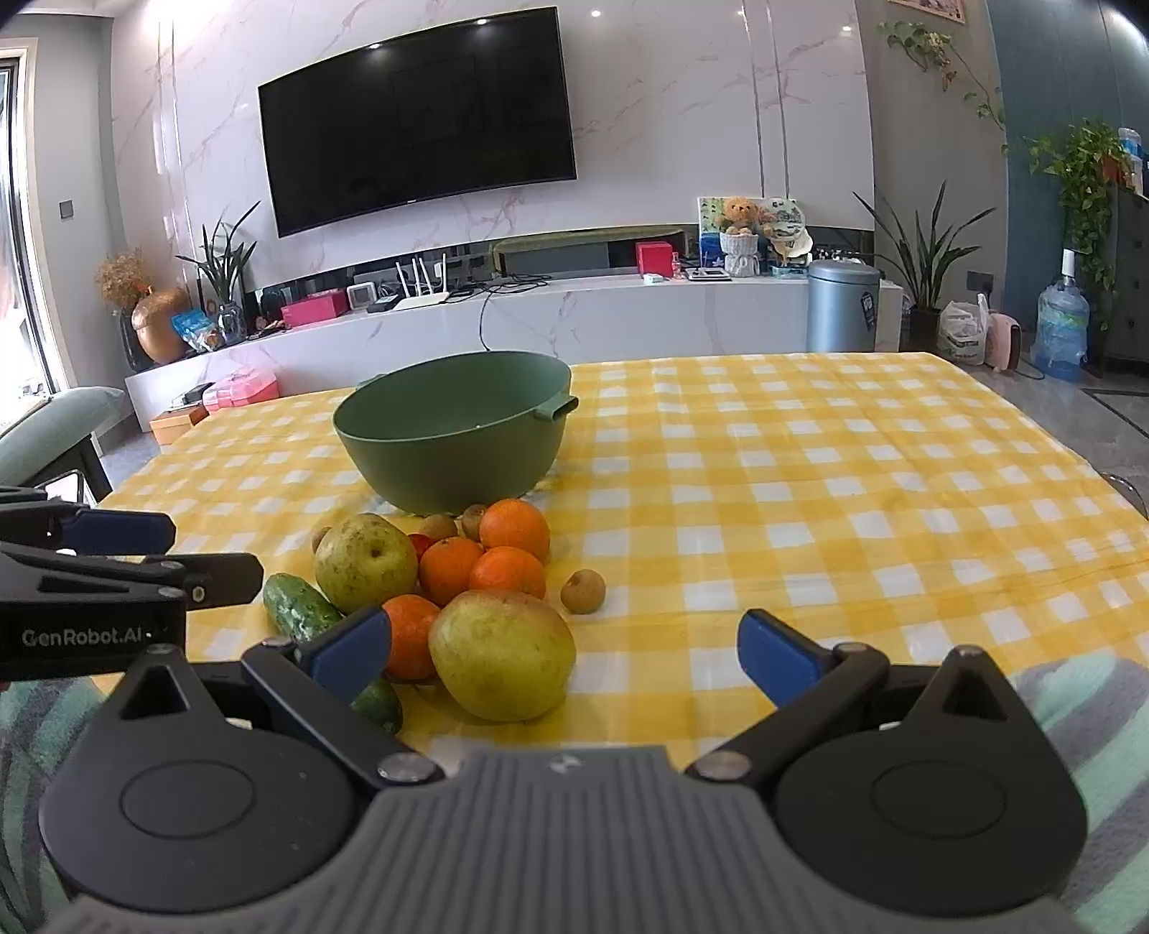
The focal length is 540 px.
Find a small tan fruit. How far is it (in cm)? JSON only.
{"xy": [584, 591], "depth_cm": 29.1}
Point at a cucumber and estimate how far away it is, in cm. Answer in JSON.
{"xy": [301, 611], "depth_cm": 26.3}
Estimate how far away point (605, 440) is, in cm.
48.6
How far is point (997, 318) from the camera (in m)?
1.519
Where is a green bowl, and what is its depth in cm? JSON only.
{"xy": [460, 407], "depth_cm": 50.2}
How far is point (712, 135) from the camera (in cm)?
158.2
